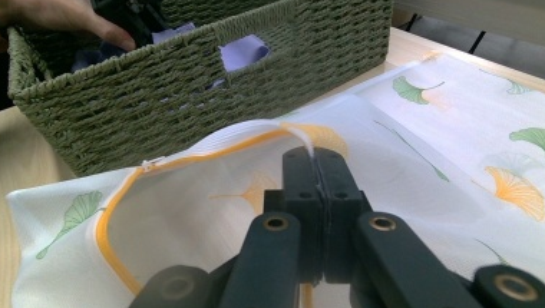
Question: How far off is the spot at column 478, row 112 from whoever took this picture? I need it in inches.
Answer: 12.3 in

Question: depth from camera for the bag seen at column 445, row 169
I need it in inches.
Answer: 10.3 in

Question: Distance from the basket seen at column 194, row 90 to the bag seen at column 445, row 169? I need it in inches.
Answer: 9.0 in

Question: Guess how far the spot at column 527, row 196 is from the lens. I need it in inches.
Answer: 9.3 in

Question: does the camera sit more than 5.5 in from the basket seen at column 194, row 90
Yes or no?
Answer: Yes

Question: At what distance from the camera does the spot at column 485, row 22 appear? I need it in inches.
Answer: 46.2 in

